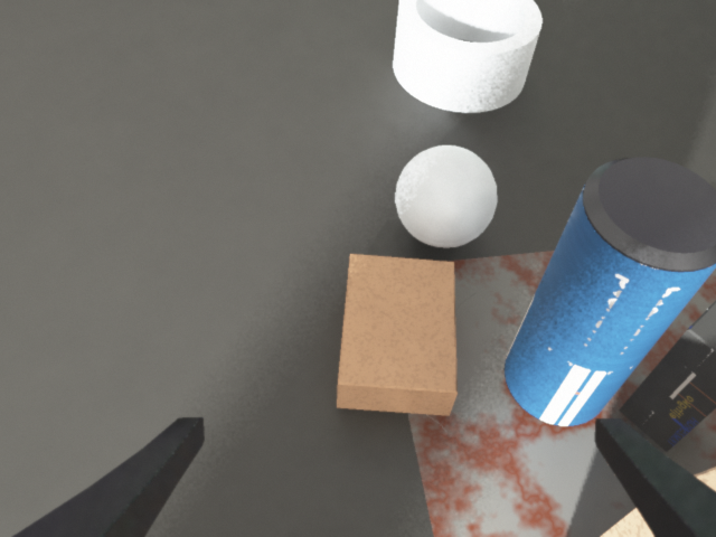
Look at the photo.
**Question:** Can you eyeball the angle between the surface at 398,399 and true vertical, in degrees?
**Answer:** roughly 0 degrees

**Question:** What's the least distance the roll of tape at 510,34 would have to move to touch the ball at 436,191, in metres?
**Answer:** roughly 0.083 meters

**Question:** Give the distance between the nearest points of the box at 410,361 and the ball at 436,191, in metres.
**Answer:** roughly 0.015 meters

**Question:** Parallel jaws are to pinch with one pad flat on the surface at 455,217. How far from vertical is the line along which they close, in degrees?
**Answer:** roughly 65 degrees

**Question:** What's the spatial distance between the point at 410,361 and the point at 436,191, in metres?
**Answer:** roughly 0.091 meters

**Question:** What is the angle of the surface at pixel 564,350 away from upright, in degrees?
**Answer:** roughly 0 degrees

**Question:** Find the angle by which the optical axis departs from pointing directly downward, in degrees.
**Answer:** roughly 37 degrees

